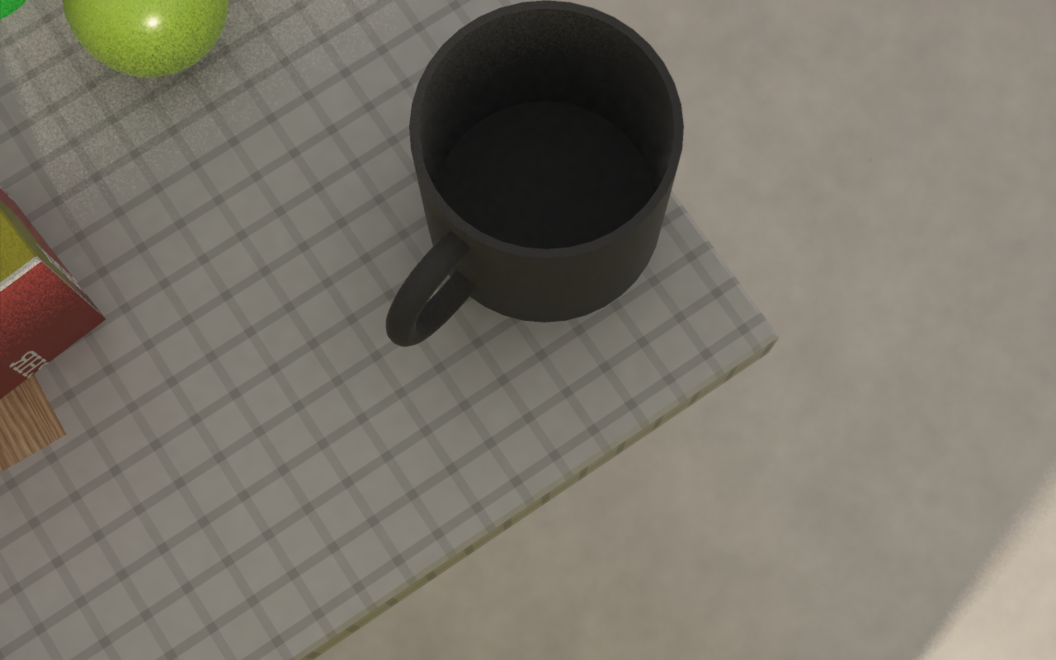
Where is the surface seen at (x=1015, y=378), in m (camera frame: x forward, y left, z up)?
(1.285, -0.414, -0.041)

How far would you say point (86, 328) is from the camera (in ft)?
1.810

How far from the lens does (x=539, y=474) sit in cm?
54.4

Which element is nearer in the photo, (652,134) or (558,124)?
(652,134)

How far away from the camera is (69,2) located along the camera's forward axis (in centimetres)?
54.2

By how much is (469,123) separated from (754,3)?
0.863 m

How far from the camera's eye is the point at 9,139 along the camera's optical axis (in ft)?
1.888

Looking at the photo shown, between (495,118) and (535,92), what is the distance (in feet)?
0.062

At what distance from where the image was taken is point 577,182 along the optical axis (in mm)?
566

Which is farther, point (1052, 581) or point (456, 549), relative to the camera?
point (1052, 581)

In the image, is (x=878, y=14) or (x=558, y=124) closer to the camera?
(x=558, y=124)

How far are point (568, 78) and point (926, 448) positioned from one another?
81.1 cm

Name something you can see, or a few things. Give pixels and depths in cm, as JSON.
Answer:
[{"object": "mug", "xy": [538, 166], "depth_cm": 56.8}]

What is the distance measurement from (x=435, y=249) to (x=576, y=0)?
3.037 ft

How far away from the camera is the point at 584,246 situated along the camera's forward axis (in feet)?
1.568

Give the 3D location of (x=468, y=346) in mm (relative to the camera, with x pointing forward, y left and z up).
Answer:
(556, 22, -6)

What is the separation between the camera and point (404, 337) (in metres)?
0.504

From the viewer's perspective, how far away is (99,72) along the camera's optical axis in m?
0.582
